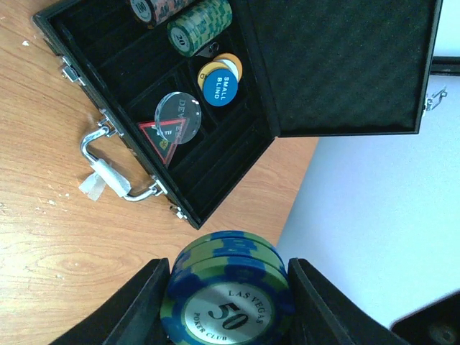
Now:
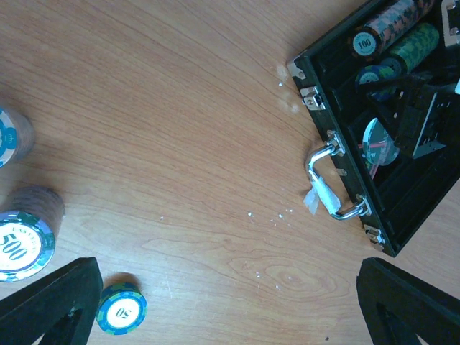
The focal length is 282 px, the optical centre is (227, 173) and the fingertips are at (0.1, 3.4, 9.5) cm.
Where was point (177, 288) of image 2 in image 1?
out of view
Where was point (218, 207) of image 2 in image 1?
out of view
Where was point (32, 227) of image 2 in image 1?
out of view
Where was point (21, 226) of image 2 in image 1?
out of view
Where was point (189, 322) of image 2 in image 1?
out of view
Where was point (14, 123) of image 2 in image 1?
out of view
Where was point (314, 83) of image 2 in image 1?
[61, 53]
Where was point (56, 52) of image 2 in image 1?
out of view
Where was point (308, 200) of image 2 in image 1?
[87, 184]
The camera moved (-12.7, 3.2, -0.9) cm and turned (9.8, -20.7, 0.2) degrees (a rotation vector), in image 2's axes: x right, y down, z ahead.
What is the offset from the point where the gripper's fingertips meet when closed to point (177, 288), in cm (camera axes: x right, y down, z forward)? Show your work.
Match in image 1: out of view, so can't triangulate
Depth ≈ 27.6 cm
Right of the camera = (x - centre x) × depth / focal length = (177 - 227) × 27.6 / 282 = -4.9 cm
Down from the camera = (y - centre y) × depth / focal length = (288 - 173) × 27.6 / 282 = 11.3 cm
From the fingertips = (right, down, depth) - fingertips = (-4.9, 11.3, 27.6) - (0.1, 3.4, 9.5) = (-5.0, 7.9, 18.1) cm
Would closing now pinch that exact spot? no
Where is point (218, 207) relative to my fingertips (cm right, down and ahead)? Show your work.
Match in image 1: out of view, so can't triangulate
Depth ≈ 28.3 cm
Right of the camera ≈ -0.8 cm
Down from the camera ≈ 3.3 cm
From the fingertips = (right, down, depth) - fingertips = (-0.8, 3.3, 28.3) - (0.1, 3.4, 9.5) = (-0.9, -0.1, 18.8) cm
Would closing now pinch that exact spot? no
